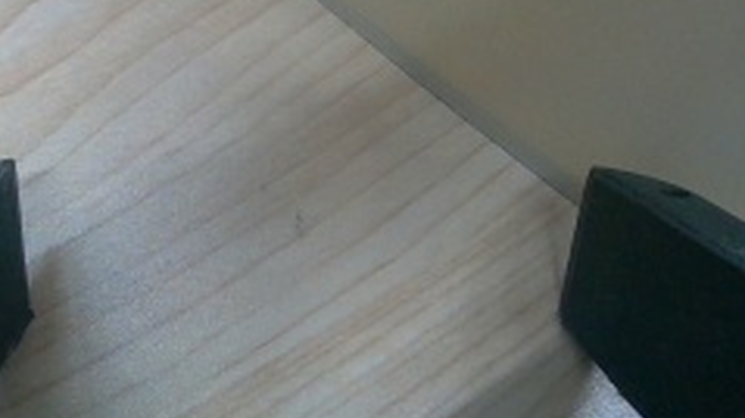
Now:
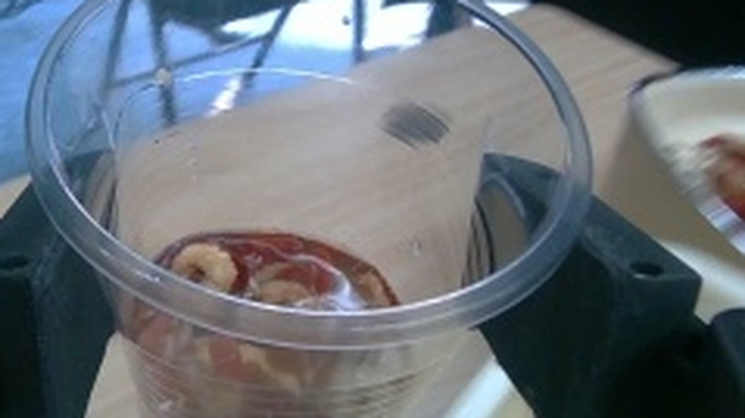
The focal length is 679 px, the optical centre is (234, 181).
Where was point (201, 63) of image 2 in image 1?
out of view
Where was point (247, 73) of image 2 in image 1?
out of view
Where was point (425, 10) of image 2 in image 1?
out of view
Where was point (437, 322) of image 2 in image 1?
moved
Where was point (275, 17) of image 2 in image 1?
out of view
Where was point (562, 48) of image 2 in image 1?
out of view
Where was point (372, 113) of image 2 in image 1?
out of view
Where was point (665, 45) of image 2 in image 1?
out of view
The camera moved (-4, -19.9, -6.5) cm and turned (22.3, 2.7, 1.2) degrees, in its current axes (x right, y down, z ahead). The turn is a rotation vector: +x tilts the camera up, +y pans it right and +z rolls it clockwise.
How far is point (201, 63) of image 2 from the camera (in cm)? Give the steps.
In image 1: out of view, so can't triangulate
Estimated depth ≈ 12.5 cm
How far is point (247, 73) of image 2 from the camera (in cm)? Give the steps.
In image 1: out of view, so can't triangulate
Estimated depth ≈ 13.2 cm
